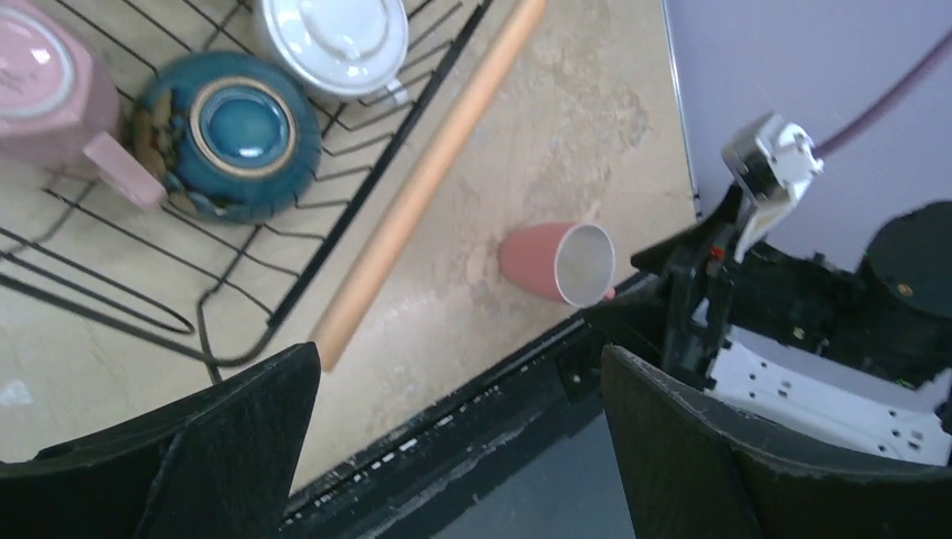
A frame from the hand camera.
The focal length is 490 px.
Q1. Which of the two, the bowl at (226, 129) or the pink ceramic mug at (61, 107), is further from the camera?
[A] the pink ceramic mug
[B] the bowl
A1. B

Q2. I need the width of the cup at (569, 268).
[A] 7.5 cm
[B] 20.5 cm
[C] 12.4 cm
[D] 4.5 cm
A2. A

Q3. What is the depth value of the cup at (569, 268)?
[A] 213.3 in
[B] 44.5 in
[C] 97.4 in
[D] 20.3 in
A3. D

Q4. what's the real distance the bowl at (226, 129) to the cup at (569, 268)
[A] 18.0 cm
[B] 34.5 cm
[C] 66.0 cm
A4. B

